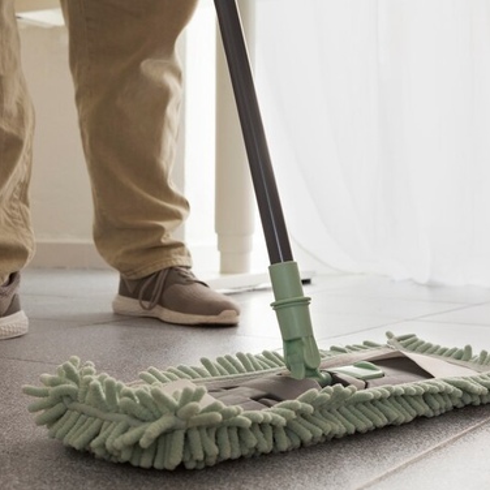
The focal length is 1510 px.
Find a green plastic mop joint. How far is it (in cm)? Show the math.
Pixel: (295, 323)
Endpoints: (280, 262), (321, 385)
Apparent span = √((321 - 280)² + (385 - 262)²) = 130 px
Physical span ≈ 12.0 cm
Distance from the camera = focal length · physical span / apparent span = 1510 · 12.0 / 130 = 139.4 cm
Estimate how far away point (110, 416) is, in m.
1.341
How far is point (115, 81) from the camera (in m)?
2.205
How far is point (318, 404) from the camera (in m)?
1.381
